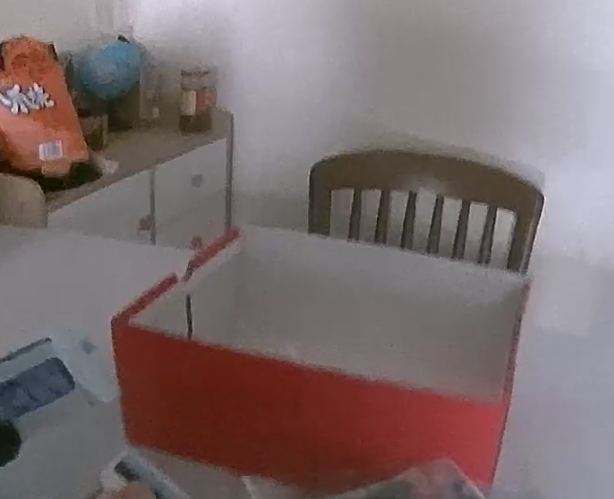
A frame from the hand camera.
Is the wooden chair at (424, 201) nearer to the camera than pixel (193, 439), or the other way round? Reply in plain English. Between pixel (193, 439) and the wooden chair at (424, 201), the lens is nearest to pixel (193, 439).
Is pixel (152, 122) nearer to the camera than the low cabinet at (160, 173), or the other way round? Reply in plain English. Between the low cabinet at (160, 173) and pixel (152, 122), the lens is nearest to the low cabinet at (160, 173).
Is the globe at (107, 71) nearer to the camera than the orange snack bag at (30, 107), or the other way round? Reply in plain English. Between the orange snack bag at (30, 107) and the globe at (107, 71), the lens is nearest to the orange snack bag.
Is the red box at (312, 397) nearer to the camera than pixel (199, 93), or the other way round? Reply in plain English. Between pixel (199, 93) and the red box at (312, 397), the lens is nearest to the red box at (312, 397).
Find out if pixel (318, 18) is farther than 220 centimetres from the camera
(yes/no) No
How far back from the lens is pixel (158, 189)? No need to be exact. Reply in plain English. Pixel (158, 189) has a depth from the camera of 125 centimetres.
